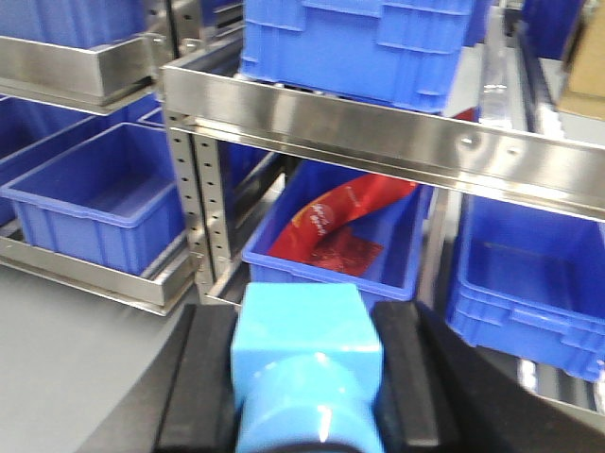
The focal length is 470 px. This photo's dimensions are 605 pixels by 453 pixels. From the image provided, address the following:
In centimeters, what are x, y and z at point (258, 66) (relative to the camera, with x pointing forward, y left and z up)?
(70.7, 6.4, 21.8)

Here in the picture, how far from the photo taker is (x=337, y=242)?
119.5cm

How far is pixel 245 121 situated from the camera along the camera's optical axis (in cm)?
74.8

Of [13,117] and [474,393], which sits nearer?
[474,393]

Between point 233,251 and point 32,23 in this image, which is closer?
point 32,23

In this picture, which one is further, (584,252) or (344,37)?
(584,252)

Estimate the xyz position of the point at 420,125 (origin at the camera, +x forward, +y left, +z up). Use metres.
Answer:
(0.656, -0.167, 0.120)

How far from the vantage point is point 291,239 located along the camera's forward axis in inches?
43.07

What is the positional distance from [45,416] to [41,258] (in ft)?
1.219

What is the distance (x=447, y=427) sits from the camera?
0.079 metres

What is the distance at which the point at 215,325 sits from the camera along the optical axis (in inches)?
3.94

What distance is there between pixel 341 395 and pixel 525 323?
3.150 ft

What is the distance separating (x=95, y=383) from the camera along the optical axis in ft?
3.477

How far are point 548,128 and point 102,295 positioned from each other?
1.057m

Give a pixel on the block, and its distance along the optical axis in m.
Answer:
[304, 330], 0.095 m

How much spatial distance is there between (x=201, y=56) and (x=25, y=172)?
2.343 feet

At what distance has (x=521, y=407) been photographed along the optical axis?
0.073 m

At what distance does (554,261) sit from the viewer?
1.208 m
